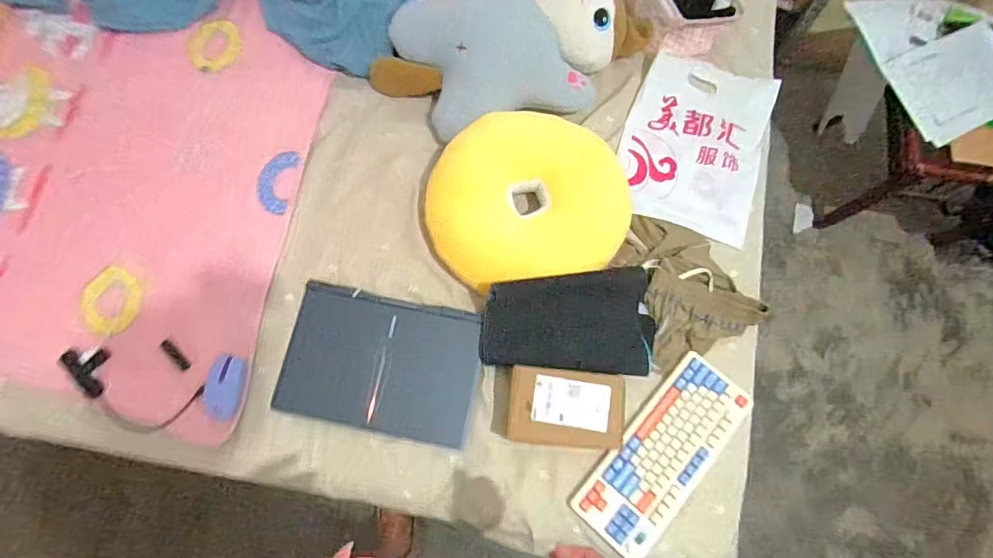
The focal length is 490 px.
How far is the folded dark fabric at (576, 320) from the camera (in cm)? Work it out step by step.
Edges: (481, 320), (654, 321)
Real span ≈ 33.2 cm
Apparent span = √((654 − 481)² + (321 − 320)²) = 173 px
Depth = focal length × real span / apparent span = 490 × 33.2 / 173 = 94.0 cm
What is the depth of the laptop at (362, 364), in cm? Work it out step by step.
Edges: (288, 344), (477, 384)
Real span ≈ 36.9 cm
Apparent span = √((477 − 288)² + (384 − 344)²) = 193 px
Depth = focal length × real span / apparent span = 490 × 36.9 / 193 = 93.7 cm
